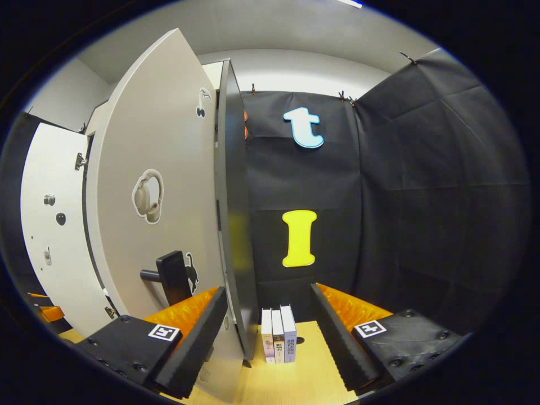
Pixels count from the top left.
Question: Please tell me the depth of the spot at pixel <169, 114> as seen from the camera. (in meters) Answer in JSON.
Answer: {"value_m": 0.161}

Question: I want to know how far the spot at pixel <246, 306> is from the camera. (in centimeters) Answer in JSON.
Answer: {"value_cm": 40.5}

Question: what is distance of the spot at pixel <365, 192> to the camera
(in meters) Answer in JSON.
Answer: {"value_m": 0.847}

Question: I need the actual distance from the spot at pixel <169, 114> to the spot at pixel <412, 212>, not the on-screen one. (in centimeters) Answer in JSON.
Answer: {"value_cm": 81.0}

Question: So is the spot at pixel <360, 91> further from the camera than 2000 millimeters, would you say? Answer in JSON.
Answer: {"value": false}

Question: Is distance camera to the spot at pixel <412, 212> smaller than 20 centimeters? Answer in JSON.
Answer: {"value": false}

